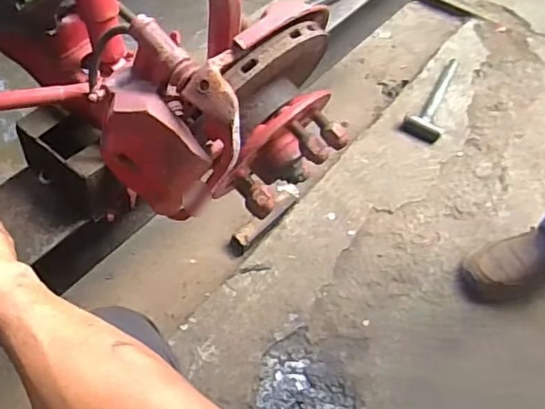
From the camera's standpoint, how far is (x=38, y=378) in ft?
1.18

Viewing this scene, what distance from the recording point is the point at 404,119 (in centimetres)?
129.2

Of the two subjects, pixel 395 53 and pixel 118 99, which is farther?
pixel 395 53

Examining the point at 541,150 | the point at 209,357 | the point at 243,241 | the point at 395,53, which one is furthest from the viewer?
the point at 395,53

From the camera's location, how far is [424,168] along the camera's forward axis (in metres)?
1.25

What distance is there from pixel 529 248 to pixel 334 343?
1.319 ft

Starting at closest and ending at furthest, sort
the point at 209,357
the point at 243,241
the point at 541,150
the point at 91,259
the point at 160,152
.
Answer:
the point at 160,152 < the point at 91,259 < the point at 209,357 < the point at 243,241 < the point at 541,150

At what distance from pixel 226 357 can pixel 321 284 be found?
233 millimetres

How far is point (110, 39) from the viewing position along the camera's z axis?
579 mm

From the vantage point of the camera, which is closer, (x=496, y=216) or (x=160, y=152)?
(x=160, y=152)

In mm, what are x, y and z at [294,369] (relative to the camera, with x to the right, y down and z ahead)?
(34, 283, 945)

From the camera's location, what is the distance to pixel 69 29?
25.45 inches

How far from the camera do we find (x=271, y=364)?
3.087 ft

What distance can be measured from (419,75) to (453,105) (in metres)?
0.13

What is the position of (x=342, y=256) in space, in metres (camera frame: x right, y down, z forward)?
(0.132, 0.102, 1.090)

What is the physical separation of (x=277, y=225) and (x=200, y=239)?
162mm

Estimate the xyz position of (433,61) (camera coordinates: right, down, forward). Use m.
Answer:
(0.404, -0.365, 1.456)

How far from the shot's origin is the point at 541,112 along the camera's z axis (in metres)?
1.42

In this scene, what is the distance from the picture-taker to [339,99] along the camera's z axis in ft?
4.81

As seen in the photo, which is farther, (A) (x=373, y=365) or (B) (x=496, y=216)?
(B) (x=496, y=216)

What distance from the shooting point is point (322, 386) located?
941 millimetres

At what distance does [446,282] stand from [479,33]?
0.81 metres

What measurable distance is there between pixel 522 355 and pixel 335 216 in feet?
1.32
